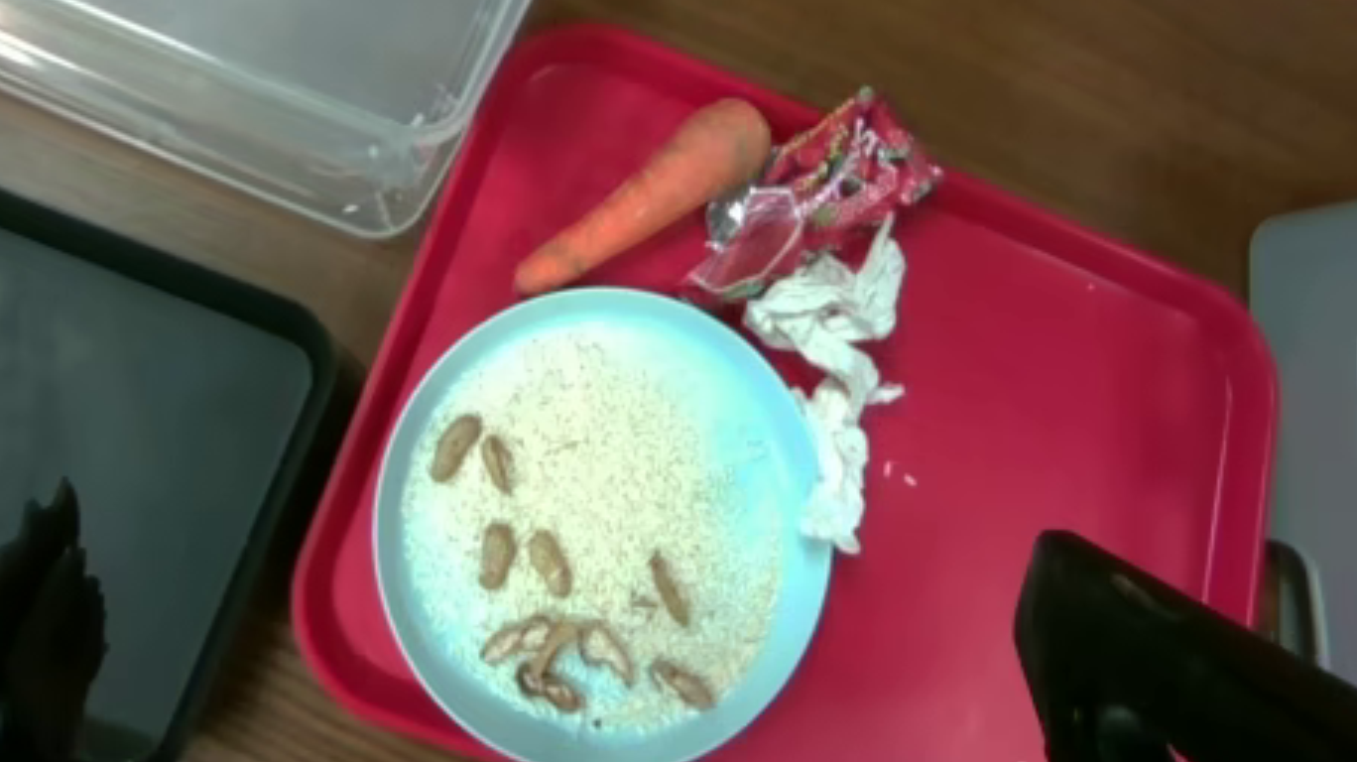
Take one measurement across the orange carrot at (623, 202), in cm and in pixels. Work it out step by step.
Real size ≈ 11.9 cm
Edges: (524, 260), (764, 121)
Size in the image = √((764 − 524)² + (260 − 121)²) = 277 px
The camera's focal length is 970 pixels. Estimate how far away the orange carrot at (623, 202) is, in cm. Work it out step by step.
Depth = focal length × real size ÷ size in the image = 970 × 11.9 ÷ 277 = 41.7 cm
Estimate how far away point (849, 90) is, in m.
0.47
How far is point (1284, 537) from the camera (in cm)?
44.3
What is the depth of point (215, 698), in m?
0.35
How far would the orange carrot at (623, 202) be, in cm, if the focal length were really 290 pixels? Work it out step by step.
Depth = focal length × real size ÷ size in the image = 290 × 11.9 ÷ 277 = 12.5 cm
